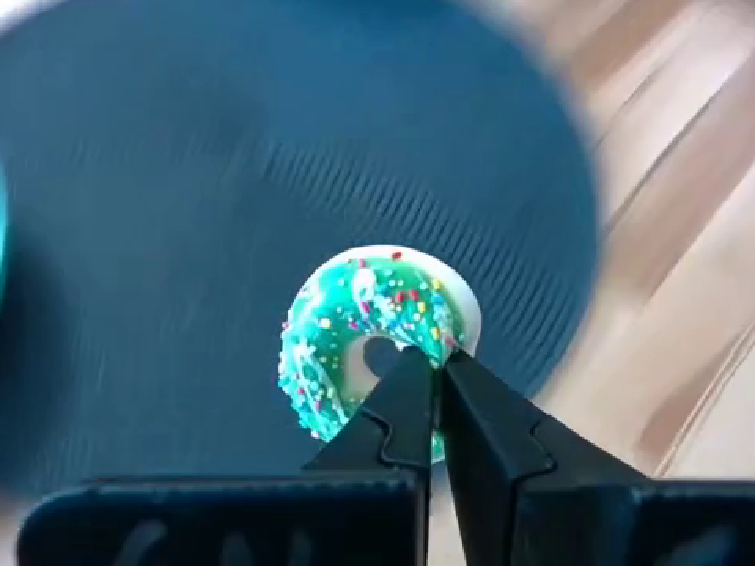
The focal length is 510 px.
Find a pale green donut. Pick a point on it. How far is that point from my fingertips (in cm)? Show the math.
Where the fingertips would meet: at (446, 376), depth: about 11.0 cm
Pale green donut: at (383, 291), depth: about 11.6 cm
Ahead = object depth - fingertip depth = 11.6 - 11.0 = 0.6 cm
Right of the fingertips: about -1.4 cm
Down from the fingertips: about -1.8 cm
Total distance = sqrt(ahead^2 + right^2 + down^2) = sqrt(0.6^2 + (-1.4)^2 + (-1.8)^2) = 2.4 cm
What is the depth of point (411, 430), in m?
0.069
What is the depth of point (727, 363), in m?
0.249
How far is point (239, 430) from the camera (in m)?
0.218
